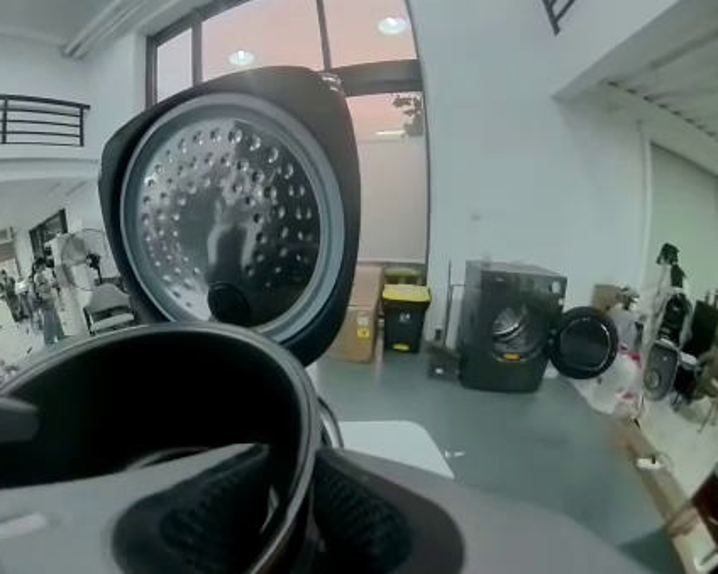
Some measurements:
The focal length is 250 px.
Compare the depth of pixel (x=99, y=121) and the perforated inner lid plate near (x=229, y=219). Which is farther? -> The farther one is pixel (x=99, y=121).
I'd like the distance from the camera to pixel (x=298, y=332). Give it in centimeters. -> That's 21.2 cm.
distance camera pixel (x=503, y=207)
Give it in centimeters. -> Roughly 222.6 cm.
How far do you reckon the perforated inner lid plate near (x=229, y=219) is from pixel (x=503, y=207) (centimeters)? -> The distance is about 255.1 cm.
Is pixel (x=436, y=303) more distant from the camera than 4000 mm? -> Nope.
